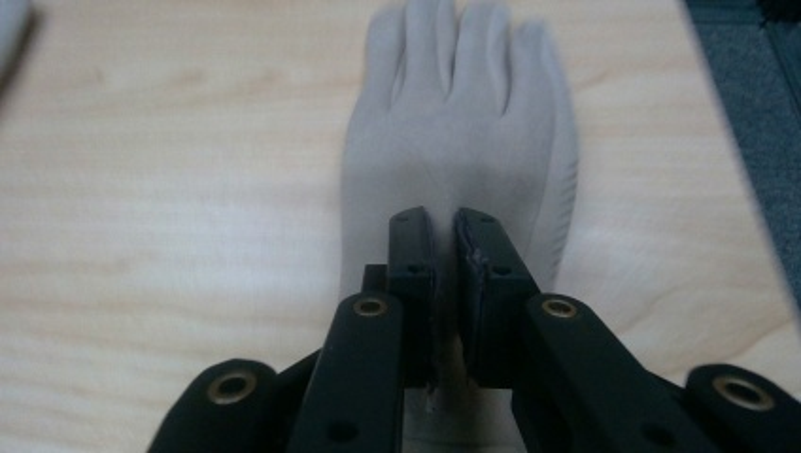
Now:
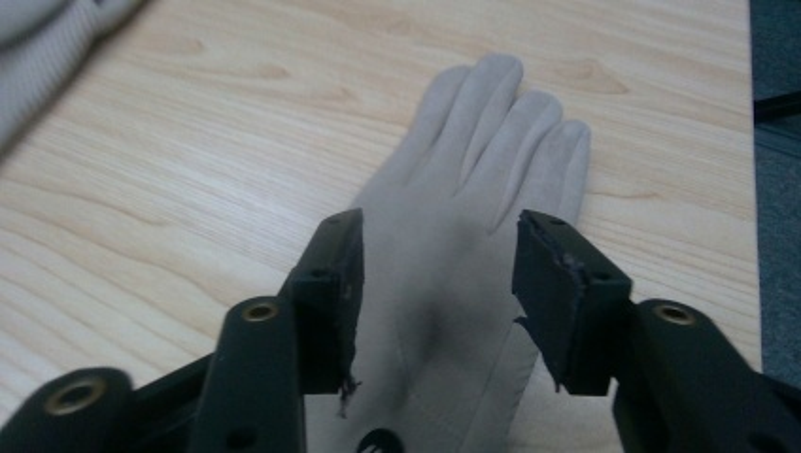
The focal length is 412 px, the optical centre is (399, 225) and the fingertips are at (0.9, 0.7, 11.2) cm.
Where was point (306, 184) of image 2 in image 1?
[264, 174]
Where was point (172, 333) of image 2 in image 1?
[176, 367]
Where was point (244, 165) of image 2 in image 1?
[192, 178]
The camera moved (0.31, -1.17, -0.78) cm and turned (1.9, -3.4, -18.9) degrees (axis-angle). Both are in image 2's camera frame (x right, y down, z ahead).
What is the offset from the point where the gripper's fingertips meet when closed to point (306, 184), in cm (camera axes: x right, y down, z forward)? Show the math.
Same point in image 1: (264, 174)
Lens distortion: small
Corrected for the turn = (264, 174) rotated by (-1.9, 3.4, 18.9) degrees = (312, 152)
Disparity in y = 152 - 184 = -32 px
Pixels from centre = 152 - 225 = -73 px
Depth = (focal length * move down - pixels from centre * move ahead) / disparity = (412 * (-1.17) - (-73) * (-0.78)) / (-32) = (-482.04 - 56.94) / (-32) = -538.98 / (-32) = 16.8 cm
Right of the camera = (x - centre x) * depth / focal length = (306 - 399) * 16.8 / 412 = -3.8 cm
Down from the camera = (y - centre y) * depth / focal length = (184 - 225) * 16.8 / 412 = -1.7 cm
From the fingertips = (right, down, depth) - fingertips = (-3.8, -1.7, 16.8) - (0.9, 0.7, 11.2) = (-4.7, -2.4, 5.6) cm
Between the fingers? no
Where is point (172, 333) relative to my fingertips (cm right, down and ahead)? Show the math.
Same point in image 1: (176, 367)
Lens distortion: small
Corrected for the turn = (176, 367) rotated by (-1.9, 3.4, 18.9) degrees = (170, 303)
Disparity in y = 303 - 333 = -30 px
Pixels from centre = 303 - 225 = 78 px
Depth = (focal length * move down - pixels from centre * move ahead) / disparity = (412 * (-1.17) - 78 * (-0.78)) / (-30) = (-482.04 - (-60.84)) / (-30) = -421.2 / (-30) = 14.0 cm
Right of the camera = (x - centre x) * depth / focal length = (172 - 399) * 14.0 / 412 = -7.7 cm
Down from the camera = (y - centre y) * depth / focal length = (333 - 225) * 14.0 / 412 = 3.7 cm
From the fingertips = (right, down, depth) - fingertips = (-7.7, 3.7, 14.0) - (0.9, 0.7, 11.2) = (-8.6, 3.0, 2.8) cm
Between the fingers? no
